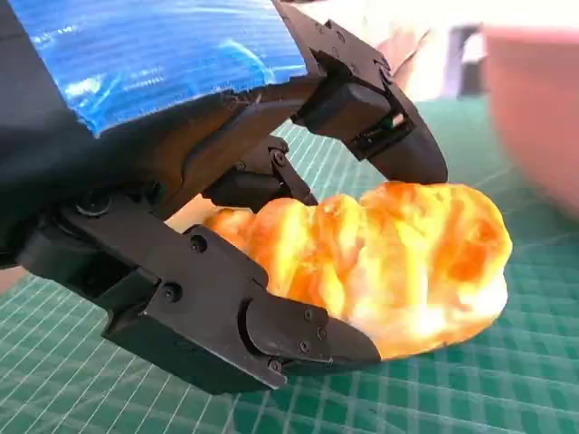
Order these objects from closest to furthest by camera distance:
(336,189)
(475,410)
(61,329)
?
(475,410) → (61,329) → (336,189)

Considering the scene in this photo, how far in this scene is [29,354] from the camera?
15.3 centimetres

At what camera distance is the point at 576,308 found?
0.143 metres

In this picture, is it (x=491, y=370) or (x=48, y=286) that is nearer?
(x=491, y=370)

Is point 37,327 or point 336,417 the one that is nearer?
point 336,417

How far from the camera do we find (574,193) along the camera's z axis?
5.96 inches

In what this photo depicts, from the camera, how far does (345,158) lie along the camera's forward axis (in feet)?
0.961

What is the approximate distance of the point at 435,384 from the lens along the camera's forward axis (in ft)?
0.407

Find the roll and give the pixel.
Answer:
[398, 254]

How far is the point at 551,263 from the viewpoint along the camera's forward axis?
6.55 inches

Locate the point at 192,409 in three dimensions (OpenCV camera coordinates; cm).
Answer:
(-3.5, 6.8, 12.7)

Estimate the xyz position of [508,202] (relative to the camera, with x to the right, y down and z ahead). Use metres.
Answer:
(0.133, -0.010, 0.213)

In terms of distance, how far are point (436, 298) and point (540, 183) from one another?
9.8cm

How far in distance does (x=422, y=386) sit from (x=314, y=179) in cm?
16.9

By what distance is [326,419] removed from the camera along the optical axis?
0.118 m

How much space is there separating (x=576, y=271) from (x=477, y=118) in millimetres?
223

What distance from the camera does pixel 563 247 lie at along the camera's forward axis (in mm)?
174
